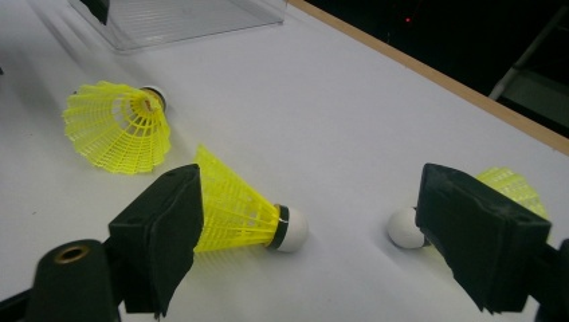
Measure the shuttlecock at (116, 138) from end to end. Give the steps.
Physical span ≈ 6.0 cm
Endpoints: (116, 85), (116, 172)
Apparent span = 172 - 85 = 87 px
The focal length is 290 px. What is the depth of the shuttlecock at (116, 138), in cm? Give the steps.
Distance = focal length * physical span / apparent span = 290 * 6.0 / 87 = 20.0 cm
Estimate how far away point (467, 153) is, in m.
0.293
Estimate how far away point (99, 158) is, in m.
0.201
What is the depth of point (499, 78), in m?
1.435
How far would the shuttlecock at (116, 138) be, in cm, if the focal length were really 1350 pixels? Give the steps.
Distance = focal length * physical span / apparent span = 1350 * 6.0 / 87 = 93.1 cm
